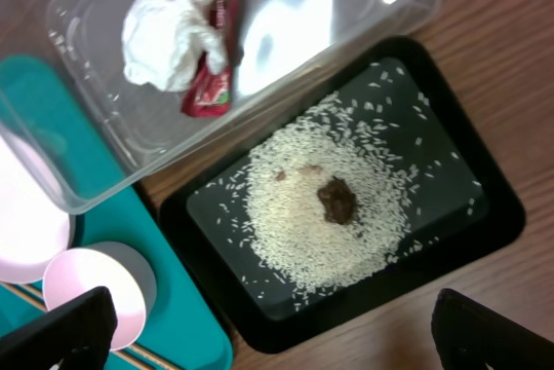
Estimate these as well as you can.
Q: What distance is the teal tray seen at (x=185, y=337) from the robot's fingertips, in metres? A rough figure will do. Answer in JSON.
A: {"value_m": 0.35}
